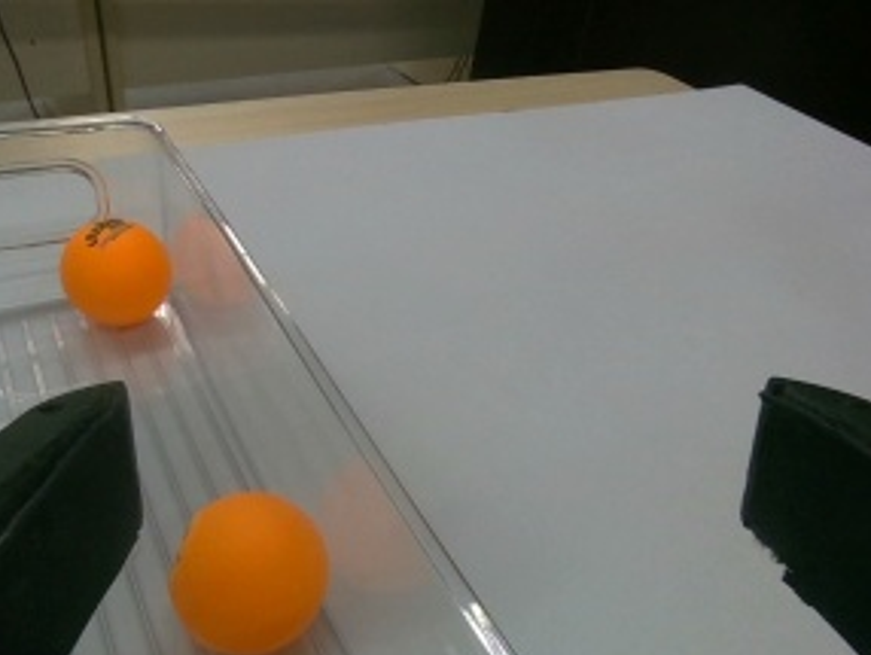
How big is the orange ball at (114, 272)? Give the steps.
Actual size ≈ 3.8 cm
Endpoints: (62, 272), (172, 272)
Size in the image = 172 - 62 = 110 px
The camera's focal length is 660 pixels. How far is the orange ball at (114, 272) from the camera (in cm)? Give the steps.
Distance = focal length · actual size / size in the image = 660 · 3.8 / 110 = 22.8 cm
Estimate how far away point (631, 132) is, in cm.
49.0
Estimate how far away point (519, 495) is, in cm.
23.1
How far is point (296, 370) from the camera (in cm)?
16.2
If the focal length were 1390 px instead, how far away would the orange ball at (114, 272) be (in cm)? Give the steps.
Distance = focal length · actual size / size in the image = 1390 · 3.8 / 110 = 48.0 cm
